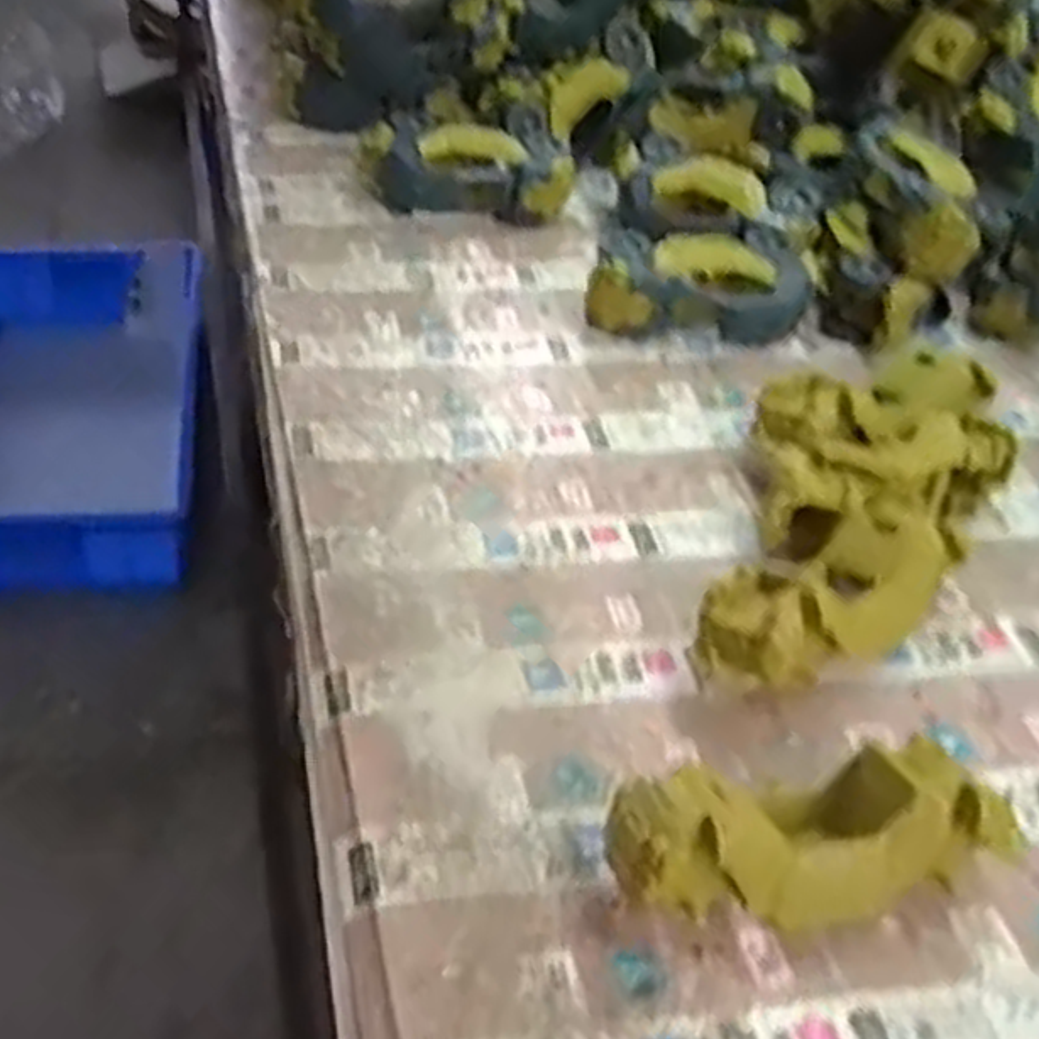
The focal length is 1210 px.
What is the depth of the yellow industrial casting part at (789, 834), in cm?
50.8
